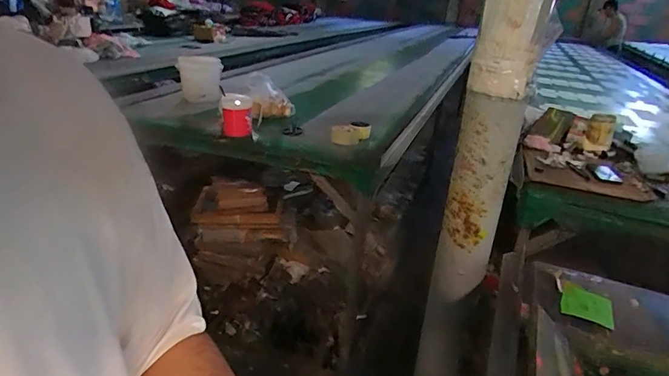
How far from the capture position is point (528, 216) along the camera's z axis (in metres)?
1.483

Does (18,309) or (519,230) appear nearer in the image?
(18,309)

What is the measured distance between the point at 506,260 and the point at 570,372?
1.226 ft

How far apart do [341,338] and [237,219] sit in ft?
2.405

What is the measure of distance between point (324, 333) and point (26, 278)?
1.916 metres

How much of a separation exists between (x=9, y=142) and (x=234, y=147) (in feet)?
4.725

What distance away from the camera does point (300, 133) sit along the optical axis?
166.1 cm

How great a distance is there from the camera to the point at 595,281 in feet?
3.090

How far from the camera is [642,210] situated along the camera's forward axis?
4.441 feet

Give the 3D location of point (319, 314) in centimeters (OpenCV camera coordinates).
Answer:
(-7.4, 60.6, 207.1)

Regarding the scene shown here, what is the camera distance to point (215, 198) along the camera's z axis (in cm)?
200.1

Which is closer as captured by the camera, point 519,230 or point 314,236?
point 519,230

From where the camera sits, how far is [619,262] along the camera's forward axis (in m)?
1.432

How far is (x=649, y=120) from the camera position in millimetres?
2190

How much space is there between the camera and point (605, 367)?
2.196ft

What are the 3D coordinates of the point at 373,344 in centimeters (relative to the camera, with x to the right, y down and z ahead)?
(17.8, 71.0, 196.6)

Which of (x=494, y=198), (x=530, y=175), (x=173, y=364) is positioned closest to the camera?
(x=173, y=364)

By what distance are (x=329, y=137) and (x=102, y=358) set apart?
1405 mm

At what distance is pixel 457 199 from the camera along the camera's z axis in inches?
35.49

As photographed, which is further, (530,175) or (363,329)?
(363,329)

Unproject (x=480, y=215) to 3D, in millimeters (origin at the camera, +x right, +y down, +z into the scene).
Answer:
(299, 56, 885)

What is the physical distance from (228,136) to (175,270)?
1254 millimetres

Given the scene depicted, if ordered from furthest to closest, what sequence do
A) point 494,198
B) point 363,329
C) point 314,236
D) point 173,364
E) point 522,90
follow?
point 314,236
point 363,329
point 494,198
point 522,90
point 173,364
